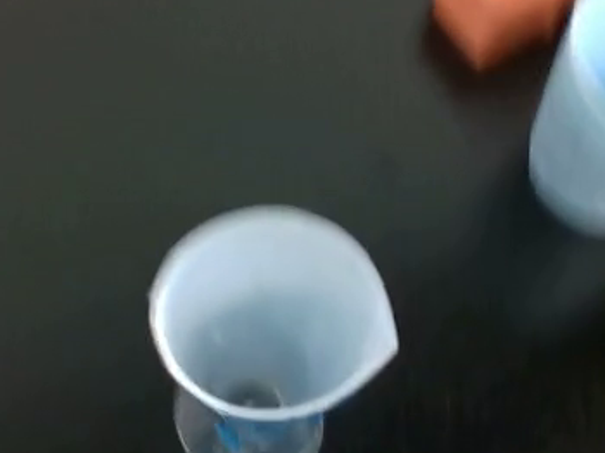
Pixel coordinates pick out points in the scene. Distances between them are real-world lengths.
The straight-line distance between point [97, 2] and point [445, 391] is twenty-two centimetres.
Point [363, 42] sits forty-four centimetres from the camera.
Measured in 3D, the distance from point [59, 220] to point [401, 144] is fourteen centimetres.
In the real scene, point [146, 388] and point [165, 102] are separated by twelve centimetres, point to point.
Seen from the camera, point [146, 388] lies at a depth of thirty-seven centimetres.
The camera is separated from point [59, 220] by forty centimetres.
